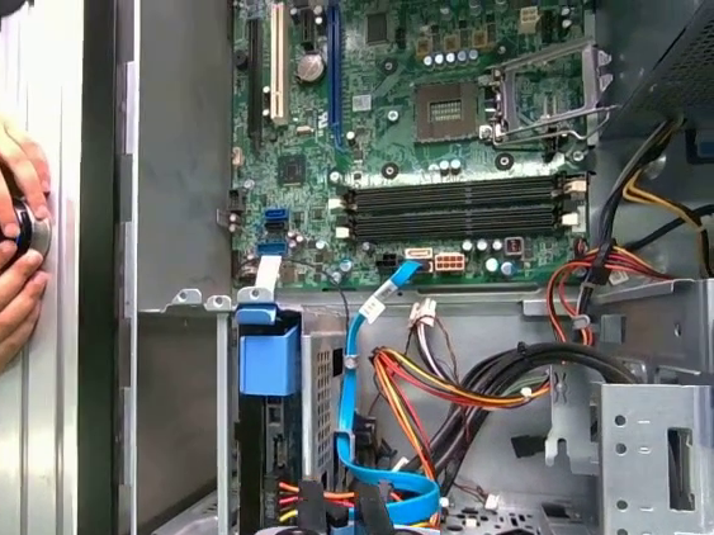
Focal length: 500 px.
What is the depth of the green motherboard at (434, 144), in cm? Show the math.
True span ≈ 24.1 cm
Edges: (233, 144), (585, 144)
Span in the image = 585 - 233 = 352 px
Depth = focal length × true span / span in the image = 500 × 24.1 / 352 = 34.2 cm
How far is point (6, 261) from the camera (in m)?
0.418
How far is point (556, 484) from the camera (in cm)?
32.6
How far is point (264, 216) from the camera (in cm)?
36.5
